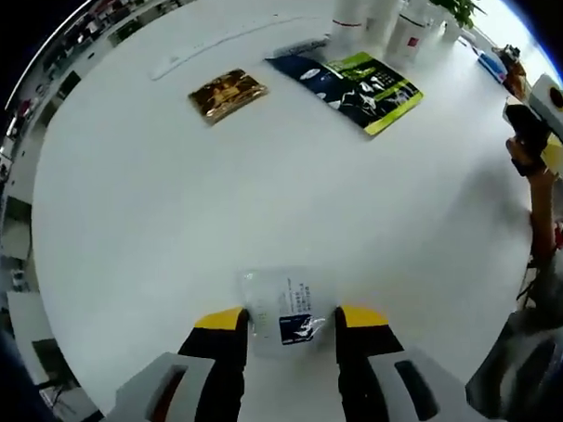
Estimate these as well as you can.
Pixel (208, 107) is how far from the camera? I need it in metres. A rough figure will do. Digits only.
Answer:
0.16
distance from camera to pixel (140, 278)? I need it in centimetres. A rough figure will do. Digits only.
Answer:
12
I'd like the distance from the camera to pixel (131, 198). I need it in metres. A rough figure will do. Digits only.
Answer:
0.14
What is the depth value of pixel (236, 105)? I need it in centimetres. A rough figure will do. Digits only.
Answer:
16
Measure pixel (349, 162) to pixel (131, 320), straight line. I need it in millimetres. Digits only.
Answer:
226
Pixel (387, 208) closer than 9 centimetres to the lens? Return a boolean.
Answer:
False
